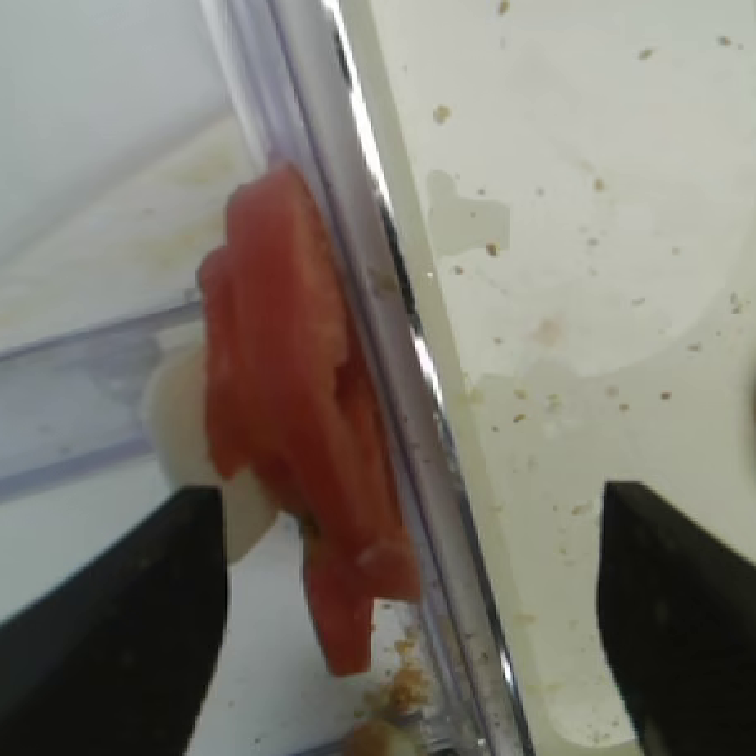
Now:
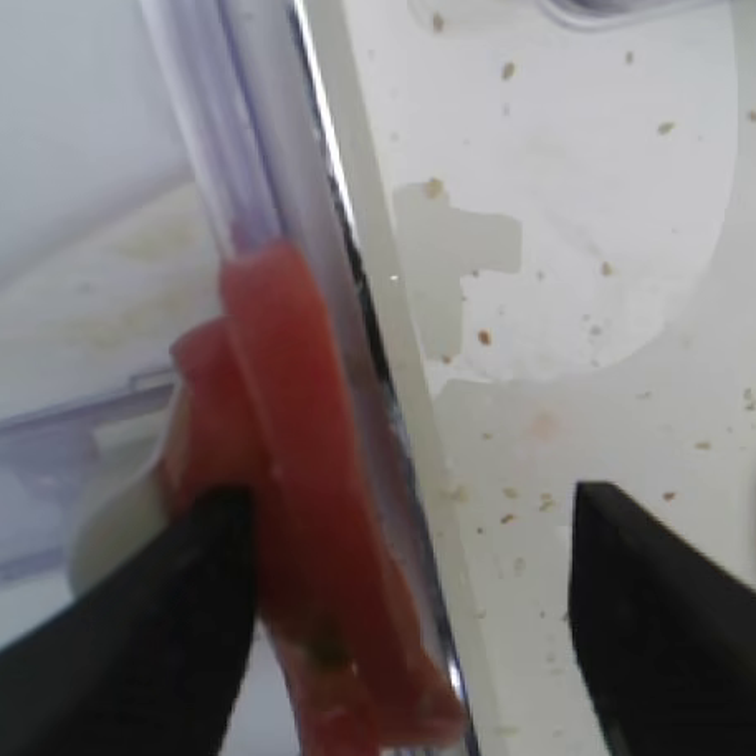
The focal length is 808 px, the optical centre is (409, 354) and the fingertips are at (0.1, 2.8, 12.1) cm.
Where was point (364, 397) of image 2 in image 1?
[389, 308]
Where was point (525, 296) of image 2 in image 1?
[527, 212]
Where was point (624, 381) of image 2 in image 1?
[620, 288]
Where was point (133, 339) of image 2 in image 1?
[188, 255]
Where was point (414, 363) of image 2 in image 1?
[430, 275]
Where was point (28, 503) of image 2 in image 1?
[101, 403]
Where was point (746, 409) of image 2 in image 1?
[733, 313]
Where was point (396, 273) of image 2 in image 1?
[412, 193]
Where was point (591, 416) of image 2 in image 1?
[591, 321]
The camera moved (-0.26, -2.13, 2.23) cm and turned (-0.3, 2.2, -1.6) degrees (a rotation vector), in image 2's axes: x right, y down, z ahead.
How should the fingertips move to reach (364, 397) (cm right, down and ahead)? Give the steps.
Match in image 1: (389, 308)
Lens distortion: small
With the camera's turn undone = (389, 308) rotated by (0.3, -2.2, 1.6) degrees = (359, 303)
Parallax in y = 303 - 397 = -94 px
Pixels from centre = 303 - 354 = -51 px
Depth = (focal length * move down - pixels from centre * move ahead) / parallax = (808 * (-2.13) - (-51) * 2.23) / (-94) = (-1721.04 - (-113.73)) / (-94) = -1607.31 / (-94) = 17.1 cm
Right of the camera = (x - centre x) * depth / focal length = (364 - 409) * 17.1 / 808 = -1.0 cm
Down from the camera = (y - centre y) * depth / focal length = (397 - 354) * 17.1 / 808 = 0.9 cm
Offset = (right, down, depth) - fingertips = (-1.0, 0.9, 17.1) - (0.1, 2.8, 12.1) = (-1.1, -1.9, 5.0) cm
Would closing now pinch that exact spot? no
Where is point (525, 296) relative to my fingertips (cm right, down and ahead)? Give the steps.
Match in image 1: (527, 212)
Lens distortion: small
With the camera's turn undone = (527, 212) rotated by (0.3, -2.2, 1.6) degrees = (500, 211)
Parallax in y = 211 - 296 = -85 px
Pixels from centre = 211 - 354 = -143 px
Depth = (focal length * move down - pixels from centre * move ahead) / parallax = (808 * (-2.13) - (-143) * 2.23) / (-85) = (-1721.04 - (-318.89)) / (-85) = -1402.15 / (-85) = 16.5 cm
Right of the camera = (x - centre x) * depth / focal length = (525 - 409) * 16.5 / 808 = 2.4 cm
Down from the camera = (y - centre y) * depth / focal length = (296 - 354) * 16.5 / 808 = -1.2 cm
Offset = (right, down, depth) - fingertips = (2.4, -1.2, 16.5) - (0.1, 2.8, 12.1) = (2.3, -4.0, 4.4) cm
Would closing now pinch that exact spot? no
